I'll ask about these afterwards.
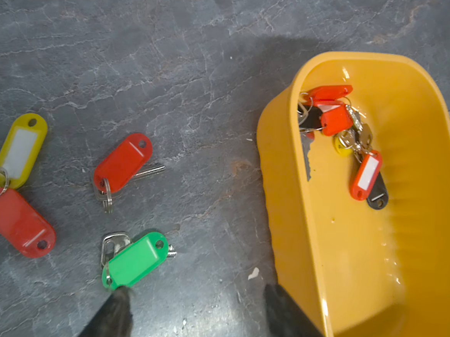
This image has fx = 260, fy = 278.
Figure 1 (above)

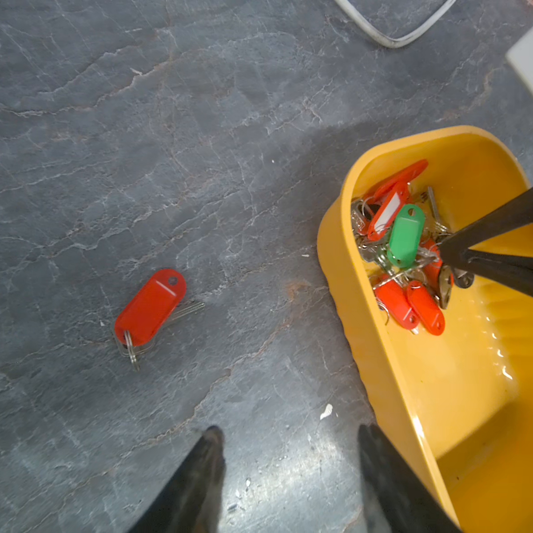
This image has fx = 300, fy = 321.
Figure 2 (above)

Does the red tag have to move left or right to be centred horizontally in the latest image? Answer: right
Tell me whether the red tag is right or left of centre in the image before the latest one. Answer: right
